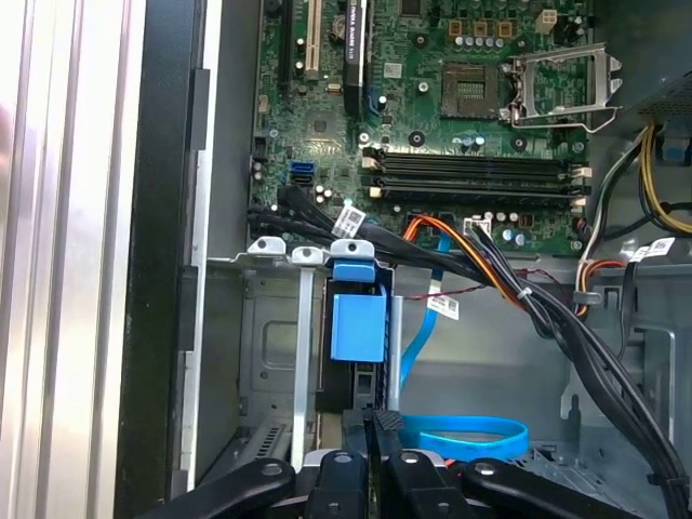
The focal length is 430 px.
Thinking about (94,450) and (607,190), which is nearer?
(607,190)

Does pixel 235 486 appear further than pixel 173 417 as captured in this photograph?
No

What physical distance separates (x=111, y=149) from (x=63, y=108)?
0.053 meters

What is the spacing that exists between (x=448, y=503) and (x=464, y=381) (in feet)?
0.810

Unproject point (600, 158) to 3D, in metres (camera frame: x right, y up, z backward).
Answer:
(0.193, 0.081, -0.320)

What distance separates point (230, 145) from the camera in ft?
0.814

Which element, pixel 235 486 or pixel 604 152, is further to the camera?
pixel 604 152

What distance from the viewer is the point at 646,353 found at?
11.92 inches

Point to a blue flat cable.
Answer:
(475,439)

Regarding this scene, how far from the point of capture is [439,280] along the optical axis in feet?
0.867

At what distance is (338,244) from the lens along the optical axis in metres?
0.170

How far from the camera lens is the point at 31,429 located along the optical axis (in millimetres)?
327

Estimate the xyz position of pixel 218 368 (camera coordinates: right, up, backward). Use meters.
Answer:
(-0.076, -0.062, -0.260)

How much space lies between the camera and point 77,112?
340 mm

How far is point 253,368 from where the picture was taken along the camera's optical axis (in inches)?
12.72

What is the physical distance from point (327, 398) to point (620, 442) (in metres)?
0.213

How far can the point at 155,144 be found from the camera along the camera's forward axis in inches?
6.16

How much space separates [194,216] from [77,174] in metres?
0.241
